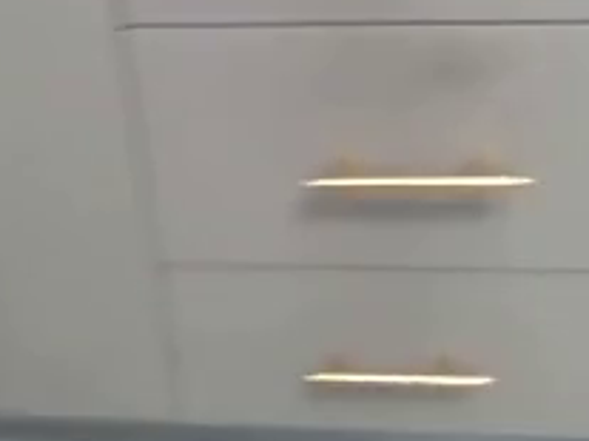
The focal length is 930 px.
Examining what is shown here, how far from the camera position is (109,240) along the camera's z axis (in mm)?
788

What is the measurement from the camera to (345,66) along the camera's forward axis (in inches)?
26.23

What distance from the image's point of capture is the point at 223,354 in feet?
2.91

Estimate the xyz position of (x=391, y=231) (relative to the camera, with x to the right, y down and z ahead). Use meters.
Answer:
(0.077, 0.008, 0.776)

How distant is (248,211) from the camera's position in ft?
2.50

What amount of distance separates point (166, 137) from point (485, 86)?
23.9 cm

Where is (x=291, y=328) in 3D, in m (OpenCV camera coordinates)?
(-0.004, 0.097, 0.858)

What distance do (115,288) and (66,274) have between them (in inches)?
1.75

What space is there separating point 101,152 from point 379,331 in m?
0.31

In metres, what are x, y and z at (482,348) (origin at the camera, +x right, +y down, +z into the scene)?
(0.169, 0.116, 0.876)

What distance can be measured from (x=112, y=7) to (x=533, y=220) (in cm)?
37.4

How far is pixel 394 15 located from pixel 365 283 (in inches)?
10.40

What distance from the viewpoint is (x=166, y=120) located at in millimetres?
701

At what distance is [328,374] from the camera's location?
90.0 centimetres

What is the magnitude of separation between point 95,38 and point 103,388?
40.9 cm

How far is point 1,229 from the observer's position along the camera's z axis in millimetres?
779

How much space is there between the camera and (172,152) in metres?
0.72

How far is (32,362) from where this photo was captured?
2.977 ft
